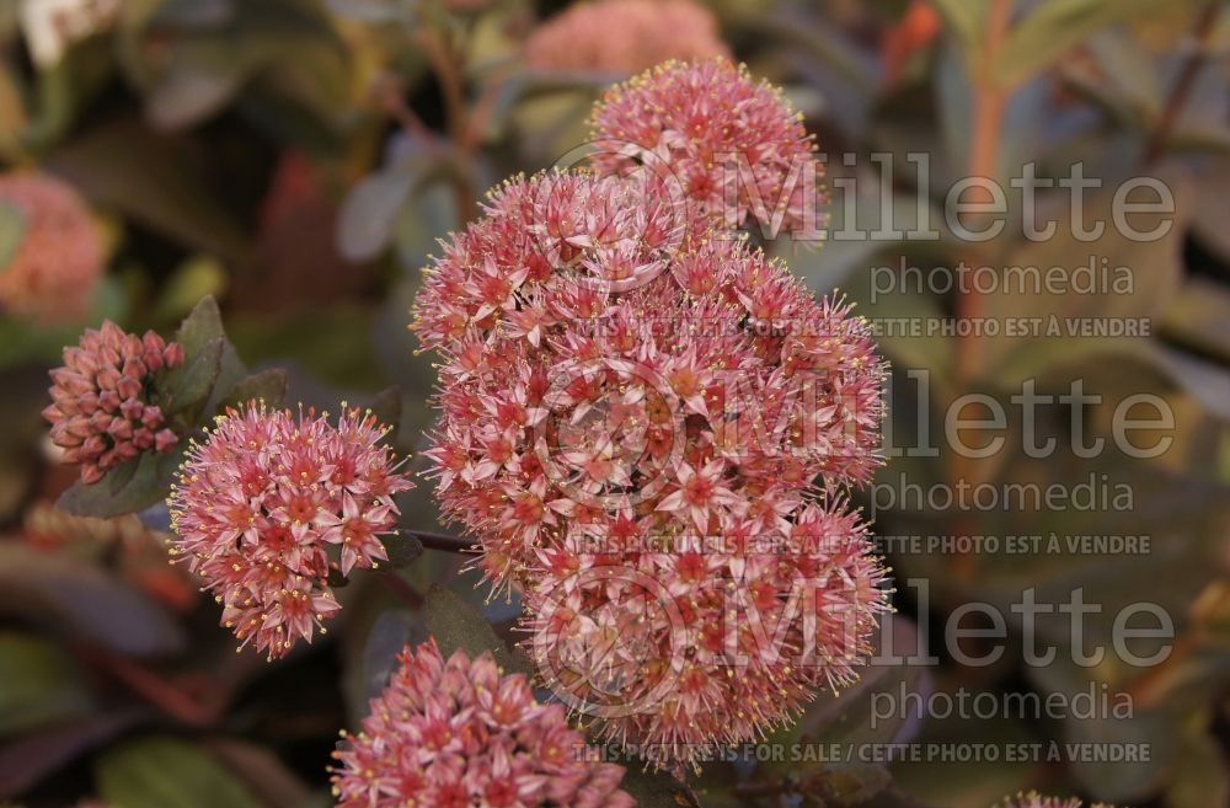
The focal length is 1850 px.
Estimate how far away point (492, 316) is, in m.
0.296
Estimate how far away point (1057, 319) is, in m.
0.451
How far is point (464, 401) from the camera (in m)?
0.292
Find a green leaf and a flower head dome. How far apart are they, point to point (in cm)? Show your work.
Green leaf: pixel (1101, 298), depth ~ 45.4 cm
Flower head dome: pixel (648, 424), depth ~ 28.5 cm
Difference in the image plane ~ 11.8 cm
Depth difference = 45.4 - 28.5 = 16.9 cm
Total distance = sqrt(difference in the image plane**2 + depth difference**2) = sqrt(11.8**2 + 16.9**2) = 20.6 cm
